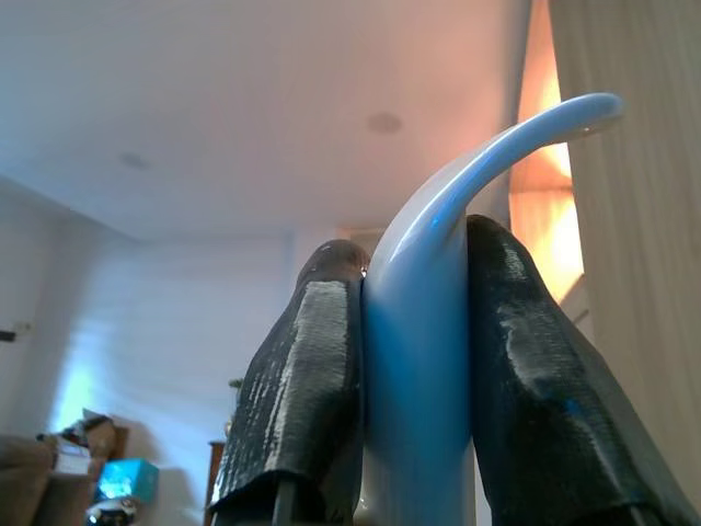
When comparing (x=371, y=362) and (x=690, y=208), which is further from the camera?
(x=690, y=208)

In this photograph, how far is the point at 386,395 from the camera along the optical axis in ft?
0.240

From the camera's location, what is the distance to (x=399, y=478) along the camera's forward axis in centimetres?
7.6

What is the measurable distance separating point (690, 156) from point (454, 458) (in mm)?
1003

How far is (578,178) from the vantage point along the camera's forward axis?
88.2 centimetres

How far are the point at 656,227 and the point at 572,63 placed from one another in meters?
0.396

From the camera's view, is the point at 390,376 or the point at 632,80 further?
the point at 632,80

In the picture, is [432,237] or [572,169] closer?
[432,237]

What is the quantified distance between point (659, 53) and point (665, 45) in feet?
0.062

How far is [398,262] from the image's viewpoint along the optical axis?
0.072m

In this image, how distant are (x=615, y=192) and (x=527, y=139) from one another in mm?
922

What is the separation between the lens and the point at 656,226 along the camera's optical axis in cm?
81.8

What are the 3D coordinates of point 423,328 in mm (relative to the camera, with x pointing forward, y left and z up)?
(71, -12, -12)

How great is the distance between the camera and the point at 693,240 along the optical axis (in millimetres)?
795

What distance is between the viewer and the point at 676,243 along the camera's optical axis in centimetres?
80.2

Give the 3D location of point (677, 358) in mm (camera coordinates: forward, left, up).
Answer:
(763, -572, -178)

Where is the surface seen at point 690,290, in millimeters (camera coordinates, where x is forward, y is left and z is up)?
(781, -610, -62)

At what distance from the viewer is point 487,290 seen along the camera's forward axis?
2.80 inches

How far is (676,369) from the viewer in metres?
0.759

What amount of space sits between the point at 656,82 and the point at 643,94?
0.107ft
